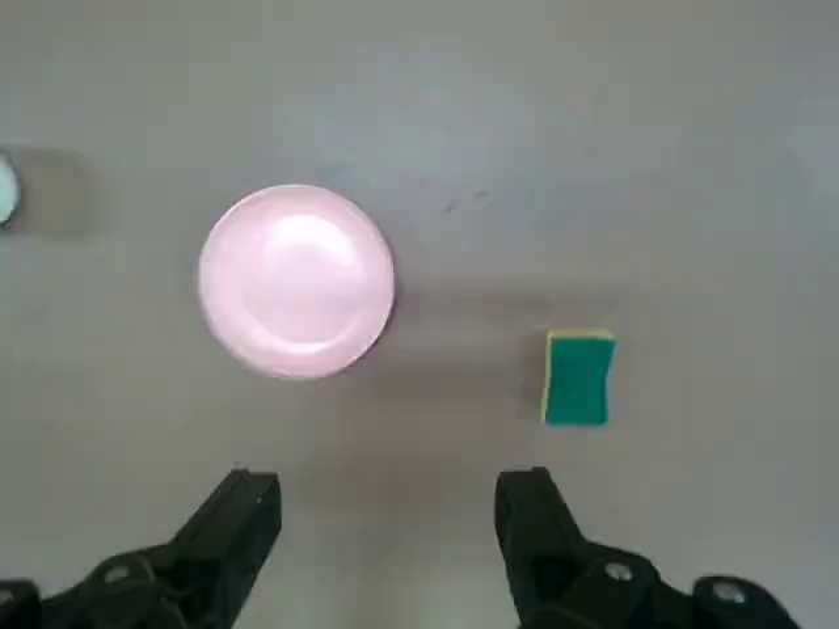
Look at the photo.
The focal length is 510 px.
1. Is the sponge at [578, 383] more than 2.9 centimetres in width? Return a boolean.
True
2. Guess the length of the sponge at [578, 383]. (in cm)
10.3
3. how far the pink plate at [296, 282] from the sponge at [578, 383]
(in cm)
31.9
